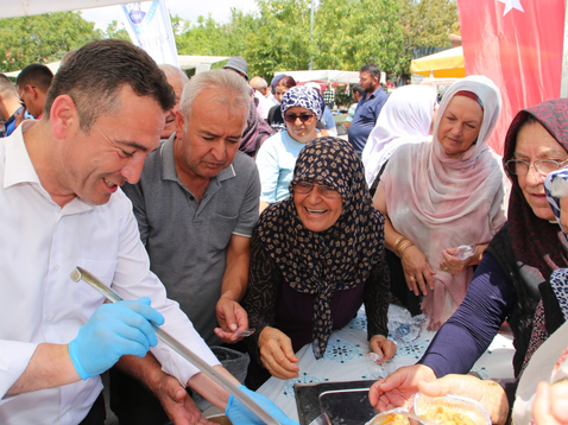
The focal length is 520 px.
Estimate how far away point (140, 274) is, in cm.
99.6
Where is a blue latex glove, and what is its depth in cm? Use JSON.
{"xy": [114, 336], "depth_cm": 77.1}
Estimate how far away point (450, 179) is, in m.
1.455
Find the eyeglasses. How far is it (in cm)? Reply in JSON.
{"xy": [537, 164], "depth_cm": 101.4}
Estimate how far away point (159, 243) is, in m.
1.215
